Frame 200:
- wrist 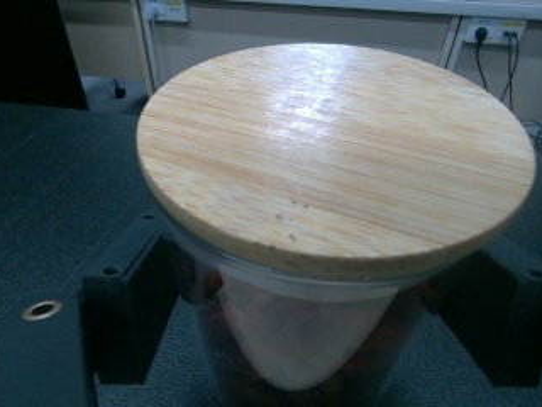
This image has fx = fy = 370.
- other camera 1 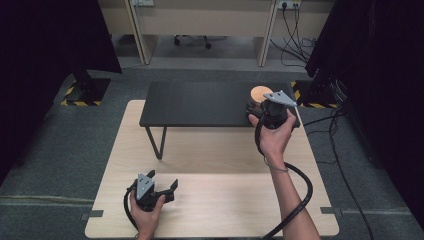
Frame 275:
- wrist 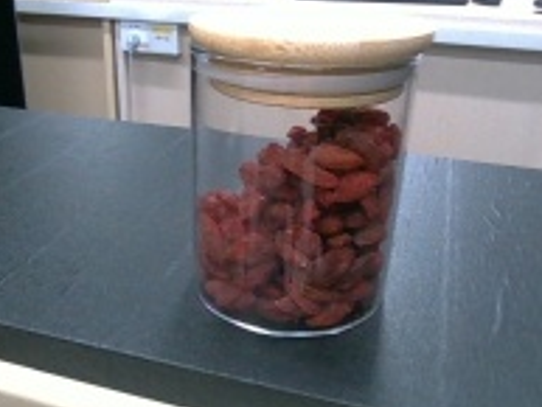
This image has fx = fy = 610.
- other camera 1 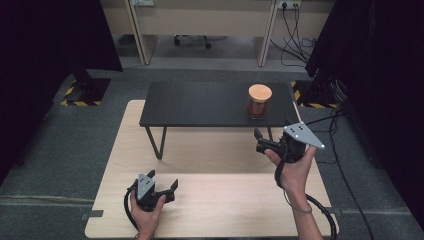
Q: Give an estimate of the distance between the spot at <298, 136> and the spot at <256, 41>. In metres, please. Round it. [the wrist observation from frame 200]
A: 1.5m or so.
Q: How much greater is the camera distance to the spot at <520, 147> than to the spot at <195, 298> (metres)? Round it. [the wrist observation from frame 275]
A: Around 1.3m deeper.
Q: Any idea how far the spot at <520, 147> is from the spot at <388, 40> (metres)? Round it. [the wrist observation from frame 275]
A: ~1.4m
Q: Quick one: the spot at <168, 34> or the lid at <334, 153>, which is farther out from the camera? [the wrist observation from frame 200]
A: It would be the spot at <168, 34>.
